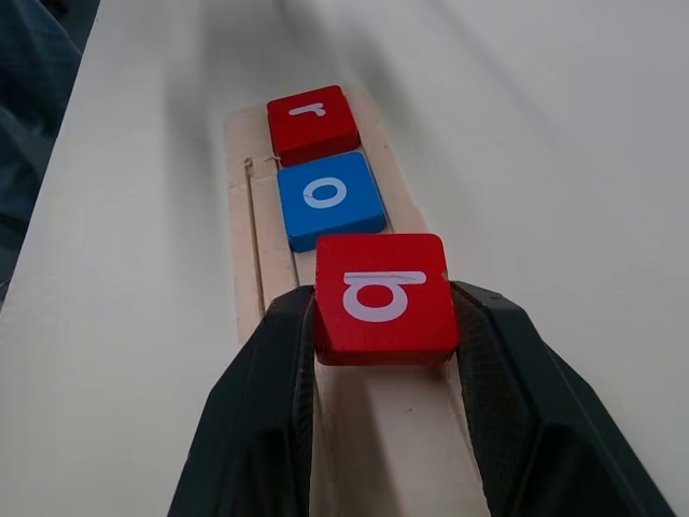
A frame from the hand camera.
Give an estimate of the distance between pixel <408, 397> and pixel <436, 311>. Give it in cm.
about 2.4 cm
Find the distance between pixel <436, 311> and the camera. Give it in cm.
about 9.4 cm
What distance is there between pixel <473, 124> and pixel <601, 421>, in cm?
about 12.4 cm
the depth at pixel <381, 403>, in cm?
about 10.3 cm
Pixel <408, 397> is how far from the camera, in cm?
about 10.3 cm
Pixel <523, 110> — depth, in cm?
about 16.1 cm
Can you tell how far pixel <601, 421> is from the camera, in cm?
about 6.1 cm
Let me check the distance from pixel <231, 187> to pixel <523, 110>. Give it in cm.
about 11.3 cm
